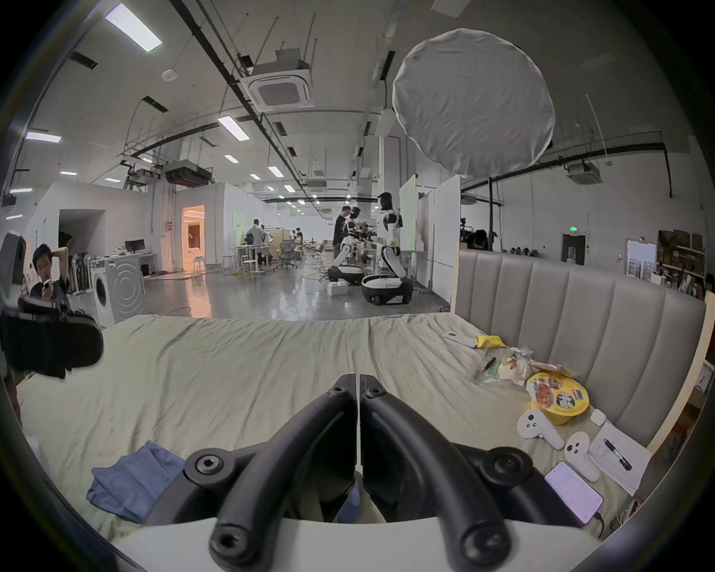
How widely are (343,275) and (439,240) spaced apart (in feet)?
5.960

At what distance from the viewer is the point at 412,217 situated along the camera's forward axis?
370.5 cm

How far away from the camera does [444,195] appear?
2.776m

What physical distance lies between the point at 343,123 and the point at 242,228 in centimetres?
477.2

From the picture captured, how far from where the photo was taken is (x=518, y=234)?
6195 millimetres

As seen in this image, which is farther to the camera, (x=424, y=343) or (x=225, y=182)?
(x=225, y=182)

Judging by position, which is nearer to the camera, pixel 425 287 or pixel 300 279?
pixel 425 287

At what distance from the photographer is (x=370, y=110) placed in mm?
4375

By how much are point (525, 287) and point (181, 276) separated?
687.9cm

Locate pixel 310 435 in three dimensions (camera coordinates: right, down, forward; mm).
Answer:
(-16, 52, 62)

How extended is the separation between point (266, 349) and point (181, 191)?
8036 mm

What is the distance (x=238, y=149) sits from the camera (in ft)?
17.712

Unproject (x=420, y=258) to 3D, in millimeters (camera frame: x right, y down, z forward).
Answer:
(1205, -535, 3965)

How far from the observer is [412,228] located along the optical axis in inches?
144.07

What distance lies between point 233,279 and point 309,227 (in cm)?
304.5

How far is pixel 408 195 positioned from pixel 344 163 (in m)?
4.214

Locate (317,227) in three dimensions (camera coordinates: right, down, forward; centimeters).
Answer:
(-130.6, -191.9, 674.6)

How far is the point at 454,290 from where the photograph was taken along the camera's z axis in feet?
3.521

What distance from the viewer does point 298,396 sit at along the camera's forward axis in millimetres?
477

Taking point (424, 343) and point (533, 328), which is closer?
point (533, 328)

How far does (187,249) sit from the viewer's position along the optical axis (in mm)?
5689

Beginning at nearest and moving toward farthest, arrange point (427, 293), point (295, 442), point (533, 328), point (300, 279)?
point (295, 442), point (533, 328), point (427, 293), point (300, 279)

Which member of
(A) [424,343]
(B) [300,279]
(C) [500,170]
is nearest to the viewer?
(A) [424,343]
